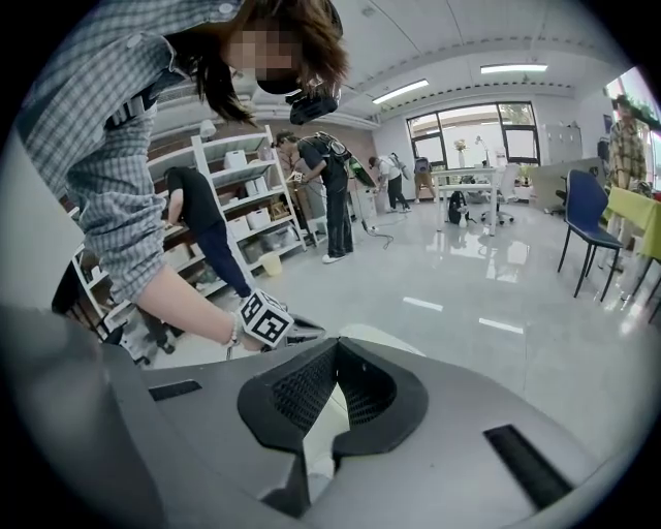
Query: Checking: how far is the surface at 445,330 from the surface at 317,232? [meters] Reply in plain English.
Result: Somewhere around 3.02 m.
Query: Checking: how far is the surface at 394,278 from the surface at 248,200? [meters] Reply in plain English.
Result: Somewhere around 1.93 m.
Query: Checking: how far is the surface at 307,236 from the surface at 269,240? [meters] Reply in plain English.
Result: Somewhere around 0.85 m.
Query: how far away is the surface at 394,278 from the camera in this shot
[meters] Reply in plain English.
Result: Its depth is about 1.28 m.
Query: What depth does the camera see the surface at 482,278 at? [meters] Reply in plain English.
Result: Its depth is about 0.95 m.
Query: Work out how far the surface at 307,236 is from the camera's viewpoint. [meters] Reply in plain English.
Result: Approximately 2.82 m.
